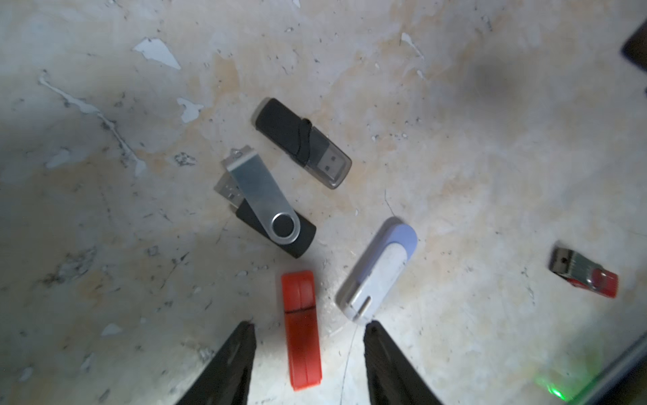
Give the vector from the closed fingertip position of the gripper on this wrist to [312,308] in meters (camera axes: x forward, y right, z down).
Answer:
(0.024, -0.001, 0.001)

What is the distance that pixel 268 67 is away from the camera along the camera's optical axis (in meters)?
0.124

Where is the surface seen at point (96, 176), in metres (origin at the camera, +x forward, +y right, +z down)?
(0.105, -0.100, -0.012)

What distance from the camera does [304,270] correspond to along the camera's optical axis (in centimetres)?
12.5

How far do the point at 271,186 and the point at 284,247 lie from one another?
0.030 metres

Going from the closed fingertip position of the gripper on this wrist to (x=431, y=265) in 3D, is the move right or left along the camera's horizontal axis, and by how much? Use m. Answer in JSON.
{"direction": "right", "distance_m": 0.074}

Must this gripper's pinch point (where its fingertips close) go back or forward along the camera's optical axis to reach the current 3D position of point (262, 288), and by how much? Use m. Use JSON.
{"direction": "forward", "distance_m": 0.024}

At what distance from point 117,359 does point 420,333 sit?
0.160m

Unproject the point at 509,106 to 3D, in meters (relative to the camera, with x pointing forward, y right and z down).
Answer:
(0.162, 0.140, -0.065)

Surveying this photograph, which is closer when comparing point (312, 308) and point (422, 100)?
point (312, 308)

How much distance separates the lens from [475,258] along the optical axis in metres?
0.151

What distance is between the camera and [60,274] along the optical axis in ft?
0.329

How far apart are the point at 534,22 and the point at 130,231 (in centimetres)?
29.7

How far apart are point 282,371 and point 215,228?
0.259ft

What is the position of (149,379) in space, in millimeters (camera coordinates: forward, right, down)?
(106, -77, 77)

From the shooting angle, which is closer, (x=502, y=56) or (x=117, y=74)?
(x=117, y=74)

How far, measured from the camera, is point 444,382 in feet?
0.466

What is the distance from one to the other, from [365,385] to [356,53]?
0.183 m

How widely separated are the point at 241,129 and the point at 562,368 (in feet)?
0.882

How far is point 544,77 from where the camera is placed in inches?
6.74

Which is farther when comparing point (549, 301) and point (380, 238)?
point (549, 301)

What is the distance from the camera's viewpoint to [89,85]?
105mm

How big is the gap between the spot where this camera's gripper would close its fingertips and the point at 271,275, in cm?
3.7

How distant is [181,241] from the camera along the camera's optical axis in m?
0.112

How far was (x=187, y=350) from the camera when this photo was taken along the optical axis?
0.362 ft
